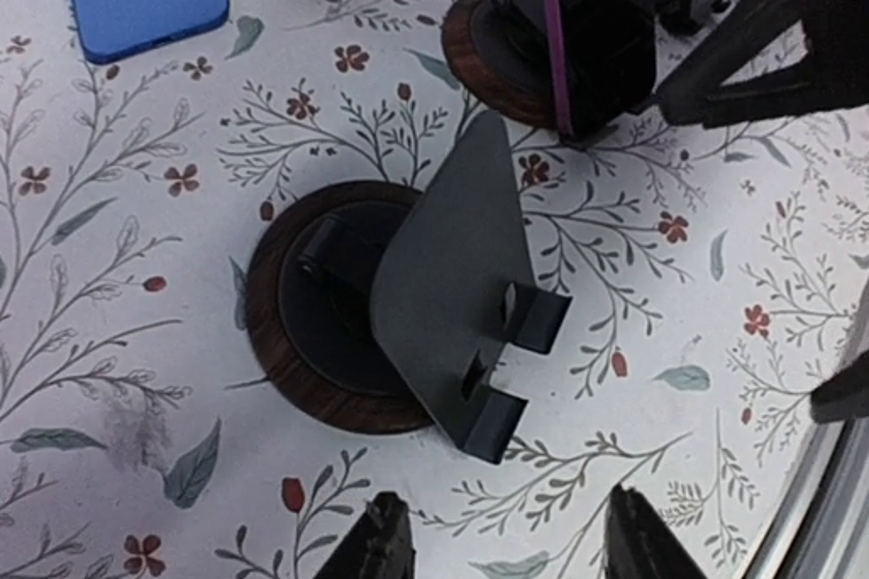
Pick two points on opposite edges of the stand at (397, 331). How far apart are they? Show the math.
True size ~ 9.5 cm
Opposite edges: (279, 387), (531, 270)
Apparent size = sqrt((531 - 279)**2 + (387 - 270)**2) = 278 px
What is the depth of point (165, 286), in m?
0.17
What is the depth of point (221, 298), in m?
0.18
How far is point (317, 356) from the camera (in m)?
0.18
